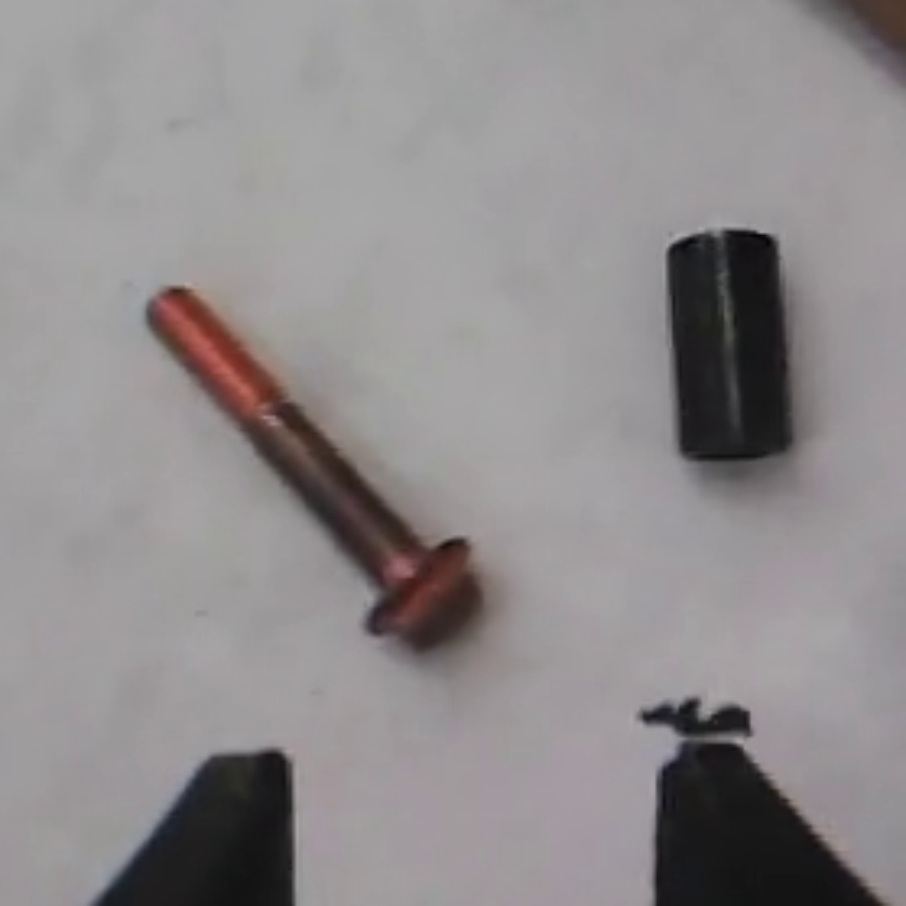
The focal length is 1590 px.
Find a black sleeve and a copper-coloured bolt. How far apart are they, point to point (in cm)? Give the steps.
Black sleeve: at (729, 345), depth ≈ 24.0 cm
Copper-coloured bolt: at (310, 475), depth ≈ 24.0 cm
Offset across the image ≈ 6.6 cm
Depth offset = 24.0 - 24.0 = 0.0 cm
Total distance = √(offset across the image² + depth offset²) = √(6.6² + 0.0²) = 6.6 cm
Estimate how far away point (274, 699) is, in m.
0.245
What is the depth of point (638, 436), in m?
0.251
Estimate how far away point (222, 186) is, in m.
0.260
